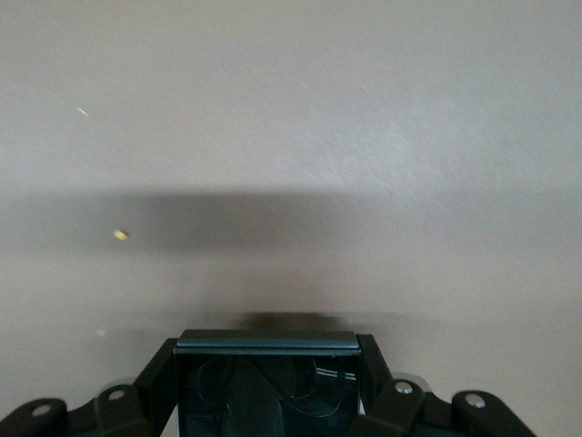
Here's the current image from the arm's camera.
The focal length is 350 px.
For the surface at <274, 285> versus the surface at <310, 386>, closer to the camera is the surface at <310, 386>.
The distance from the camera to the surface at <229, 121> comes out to 16.3 cm.
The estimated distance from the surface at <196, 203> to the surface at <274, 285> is 5.4 cm.
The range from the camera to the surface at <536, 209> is 16.6 cm.
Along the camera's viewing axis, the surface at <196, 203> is 16.7 cm out.
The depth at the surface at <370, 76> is 16.1 cm.
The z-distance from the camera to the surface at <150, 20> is 15.9 cm.
